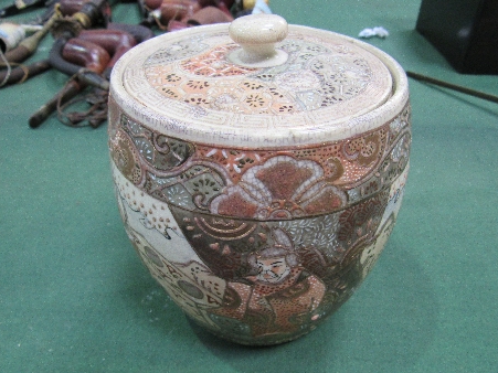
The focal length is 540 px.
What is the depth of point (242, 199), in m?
0.25
